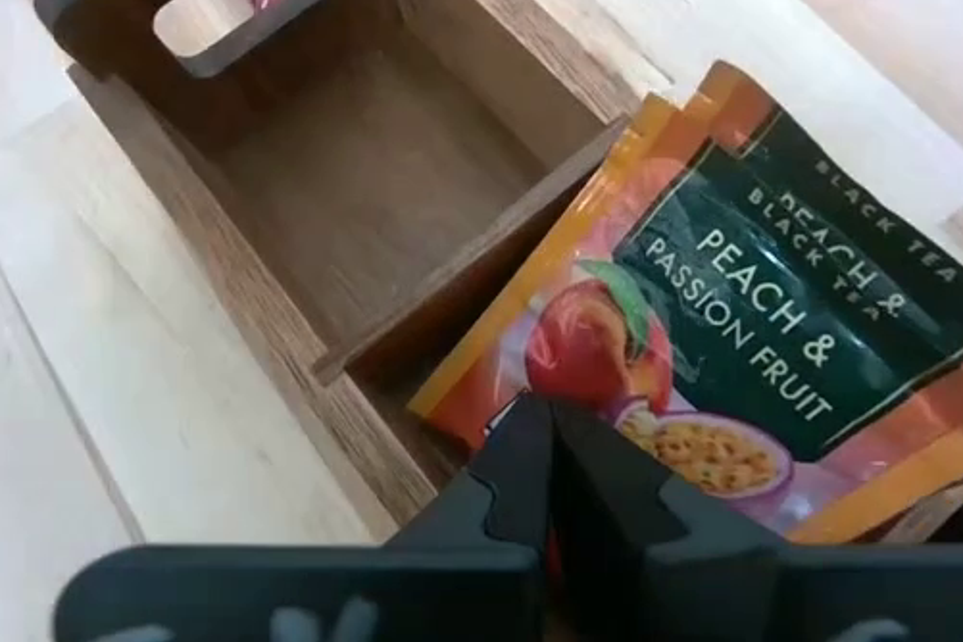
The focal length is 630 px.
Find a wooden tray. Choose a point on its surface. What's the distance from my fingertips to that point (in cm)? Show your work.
Where the fingertips would meet: pixel (548, 414), depth ≈ 10.9 cm
Wooden tray: pixel (366, 148), depth ≈ 16.2 cm
Ahead = object depth - fingertip depth = 16.2 - 10.9 = 5.3 cm
Right of the fingertips ≈ -4.2 cm
Down from the fingertips ≈ -6.0 cm
Total distance = √(ahead² + right² + down²) = √(5.3² + (-4.2)² + (-6.0)²) = 9.0 cm
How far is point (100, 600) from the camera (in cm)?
3.6
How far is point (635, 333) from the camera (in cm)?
9.8
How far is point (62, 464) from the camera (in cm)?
15.0
